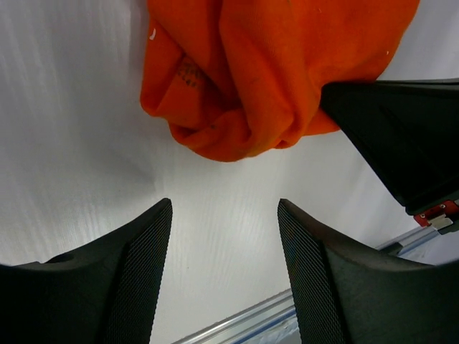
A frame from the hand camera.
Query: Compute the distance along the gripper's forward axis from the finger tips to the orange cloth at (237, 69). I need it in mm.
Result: 18 millimeters forward.
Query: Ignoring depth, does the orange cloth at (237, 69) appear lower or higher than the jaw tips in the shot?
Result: Higher.
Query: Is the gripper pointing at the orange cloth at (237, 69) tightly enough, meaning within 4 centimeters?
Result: No.
